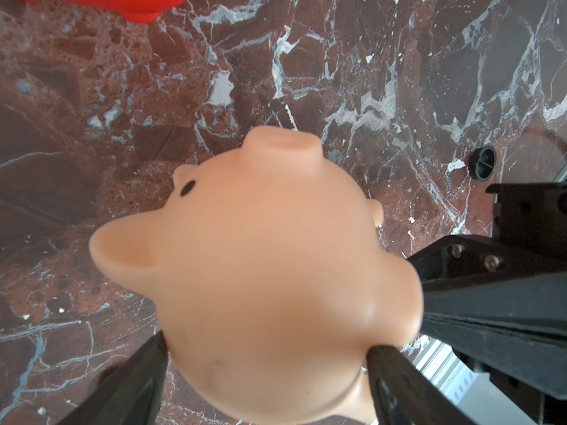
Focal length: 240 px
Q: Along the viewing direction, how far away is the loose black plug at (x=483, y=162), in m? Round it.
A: 0.27 meters
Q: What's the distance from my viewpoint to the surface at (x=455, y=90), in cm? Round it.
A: 24 centimeters
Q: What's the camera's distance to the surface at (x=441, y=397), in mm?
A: 66 millimeters
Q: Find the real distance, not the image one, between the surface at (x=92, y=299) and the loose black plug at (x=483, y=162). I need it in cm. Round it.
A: 37 centimeters
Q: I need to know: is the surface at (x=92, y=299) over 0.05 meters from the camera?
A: Yes
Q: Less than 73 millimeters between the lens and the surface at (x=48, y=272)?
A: No
